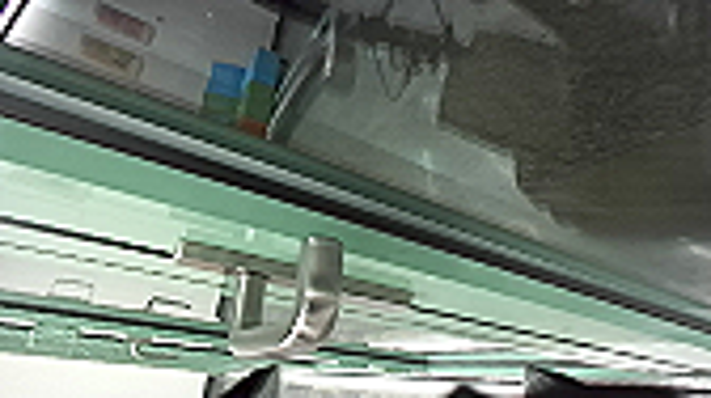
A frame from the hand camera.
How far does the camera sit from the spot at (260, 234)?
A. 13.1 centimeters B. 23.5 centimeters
B
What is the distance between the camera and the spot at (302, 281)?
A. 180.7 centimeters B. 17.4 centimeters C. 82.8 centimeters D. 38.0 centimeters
B
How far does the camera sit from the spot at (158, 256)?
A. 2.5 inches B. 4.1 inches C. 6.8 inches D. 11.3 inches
D
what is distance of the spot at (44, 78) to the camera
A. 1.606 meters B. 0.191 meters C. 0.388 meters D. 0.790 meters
B
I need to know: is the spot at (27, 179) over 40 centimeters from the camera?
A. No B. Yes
A
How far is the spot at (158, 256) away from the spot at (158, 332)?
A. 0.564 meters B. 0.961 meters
B
